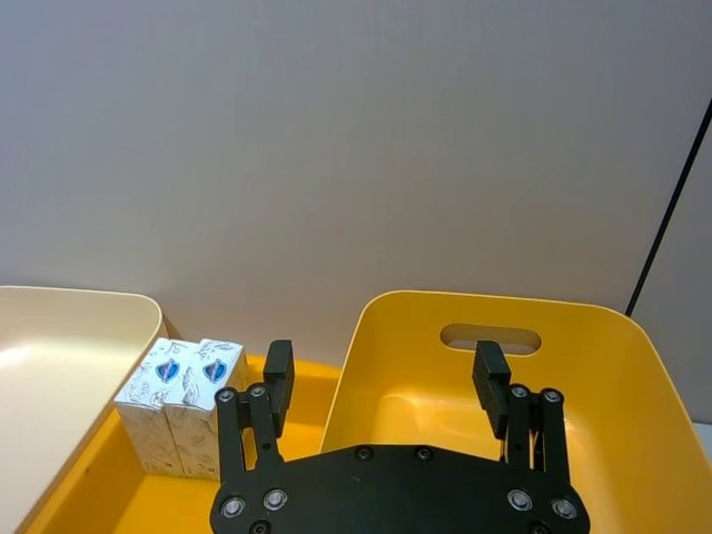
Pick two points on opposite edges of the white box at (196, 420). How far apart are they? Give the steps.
True size ≈ 10.1 cm
Edge pixels: (183, 466), (221, 341)
Apparent size = sqrt((221 - 183)^2 + (466 - 341)^2) = 131 px
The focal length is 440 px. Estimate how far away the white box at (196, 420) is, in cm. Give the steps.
Distance from the camera = focal length * true size / apparent size = 440 * 10.1 / 131 = 33.9 cm
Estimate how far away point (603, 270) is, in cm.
30.7
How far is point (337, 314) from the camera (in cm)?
38.6
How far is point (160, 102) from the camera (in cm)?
29.8
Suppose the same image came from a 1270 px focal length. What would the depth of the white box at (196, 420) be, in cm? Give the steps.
Distance from the camera = focal length * true size / apparent size = 1270 * 10.1 / 131 = 97.9 cm
